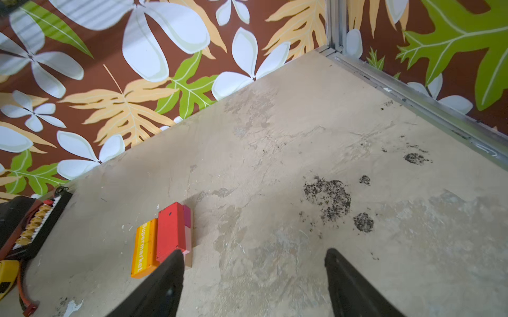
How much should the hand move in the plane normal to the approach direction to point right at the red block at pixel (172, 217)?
Left: 10.1 centimetres / down: 7.8 centimetres

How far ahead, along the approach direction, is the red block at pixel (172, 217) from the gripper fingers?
11.0 centimetres

